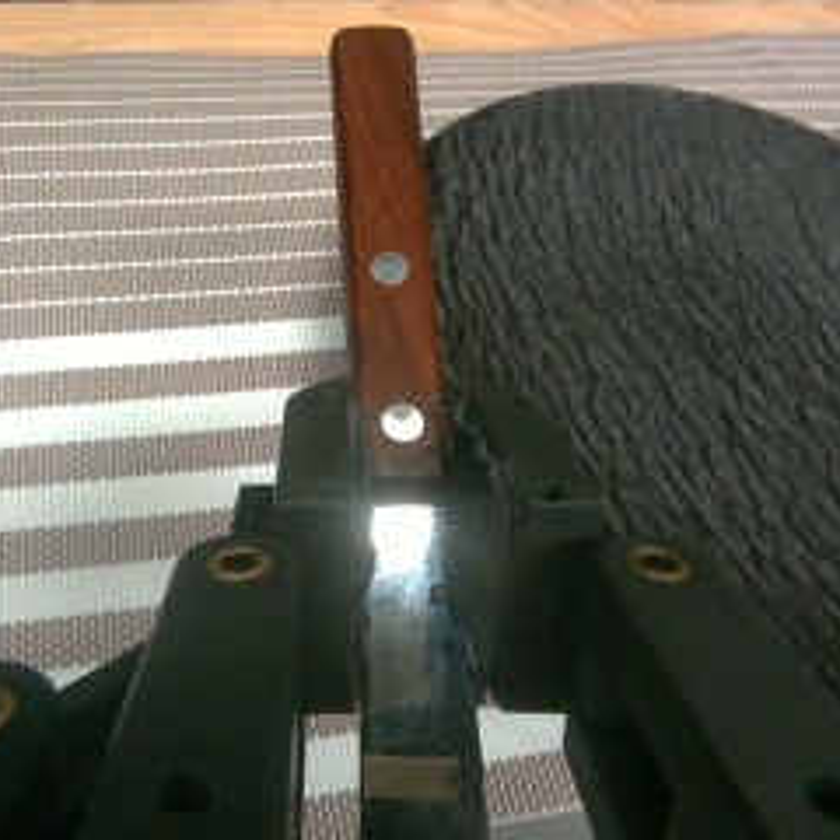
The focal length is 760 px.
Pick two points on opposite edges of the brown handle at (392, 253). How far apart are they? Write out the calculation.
Actual span ≈ 1.2 cm
Edges: (345, 257), (432, 250)
Apparent span = √((432 − 345)² + (257 − 250)²) = 87 px
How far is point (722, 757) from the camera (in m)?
0.049
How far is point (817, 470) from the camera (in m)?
0.204
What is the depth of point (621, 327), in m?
0.220
